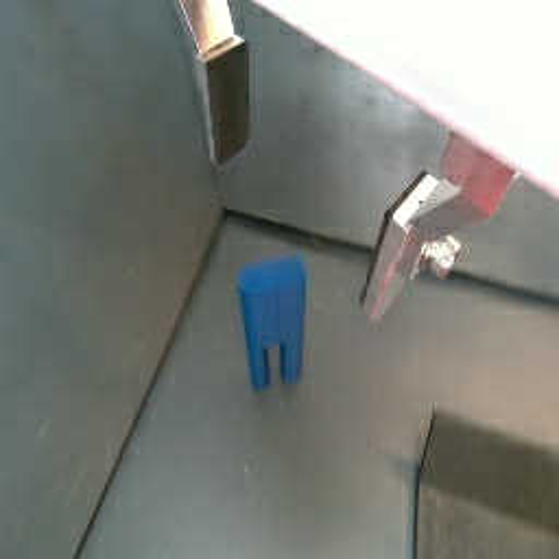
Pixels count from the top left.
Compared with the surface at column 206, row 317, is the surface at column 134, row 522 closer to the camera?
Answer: yes
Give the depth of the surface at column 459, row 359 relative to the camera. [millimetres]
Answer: about 280 millimeters
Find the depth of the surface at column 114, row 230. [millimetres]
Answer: about 268 millimeters
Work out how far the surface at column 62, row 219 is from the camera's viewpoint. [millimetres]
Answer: about 242 millimeters
